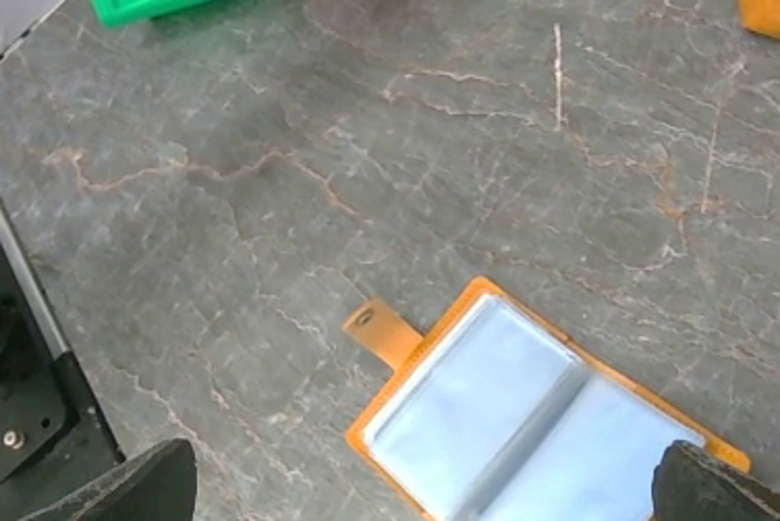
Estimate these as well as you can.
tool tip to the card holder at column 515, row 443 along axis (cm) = 12
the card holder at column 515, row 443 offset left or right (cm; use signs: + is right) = 4
